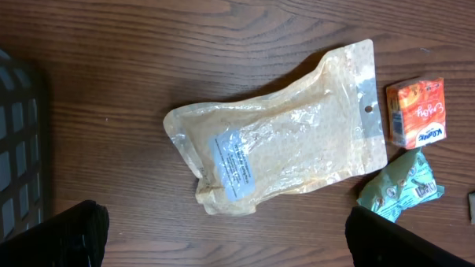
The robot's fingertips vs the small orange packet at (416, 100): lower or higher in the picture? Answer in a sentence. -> The robot's fingertips are lower in the picture.
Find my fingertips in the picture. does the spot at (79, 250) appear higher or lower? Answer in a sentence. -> In the picture, the spot at (79, 250) appears lower than the fingertips.
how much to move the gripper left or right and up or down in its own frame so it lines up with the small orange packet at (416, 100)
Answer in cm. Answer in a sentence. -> It's 21.4 centimetres to the right and 2.6 centimetres down in the gripper's frame.
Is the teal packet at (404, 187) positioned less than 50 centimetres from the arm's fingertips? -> yes
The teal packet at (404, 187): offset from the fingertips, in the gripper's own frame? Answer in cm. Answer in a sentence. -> In the gripper's frame, the offset from the fingertips to the teal packet at (404, 187) is 21.3 centimetres to the right, 12.3 centimetres down and 16.5 centimetres forward.
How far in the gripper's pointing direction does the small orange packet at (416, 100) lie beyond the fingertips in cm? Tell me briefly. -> Approximately 19.4 centimetres.
